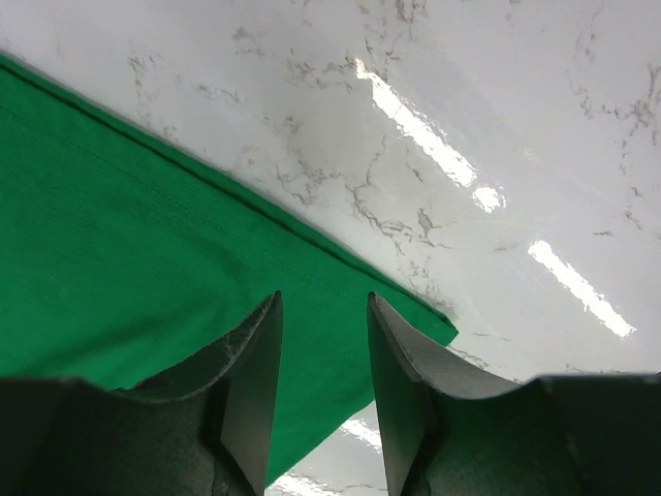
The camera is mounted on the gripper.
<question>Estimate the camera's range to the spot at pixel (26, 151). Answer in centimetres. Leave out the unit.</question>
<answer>15.3</answer>
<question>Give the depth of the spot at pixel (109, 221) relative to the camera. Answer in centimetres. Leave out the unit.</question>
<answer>16.9</answer>
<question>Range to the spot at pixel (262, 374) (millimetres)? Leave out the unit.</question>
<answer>105</answer>
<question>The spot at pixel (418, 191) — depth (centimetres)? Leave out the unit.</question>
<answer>16.9</answer>
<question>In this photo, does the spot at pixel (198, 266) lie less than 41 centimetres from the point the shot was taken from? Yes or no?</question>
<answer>Yes.</answer>
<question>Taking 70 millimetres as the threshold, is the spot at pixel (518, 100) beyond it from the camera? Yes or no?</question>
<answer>Yes.</answer>
